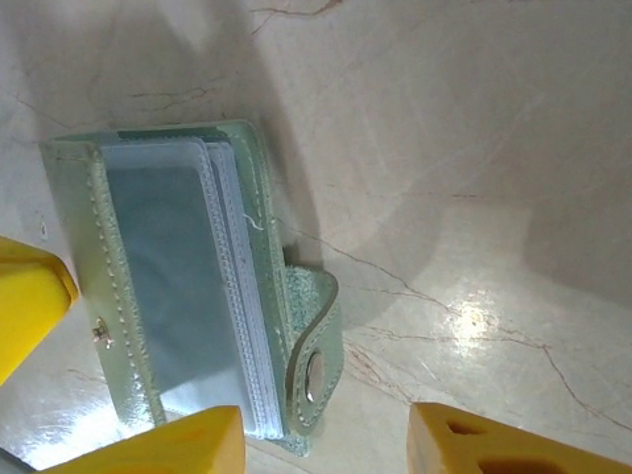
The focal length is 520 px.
Input: Are my finger tips less than 3.7 inches off from the card holder near [288, 336]?
Output: Yes.
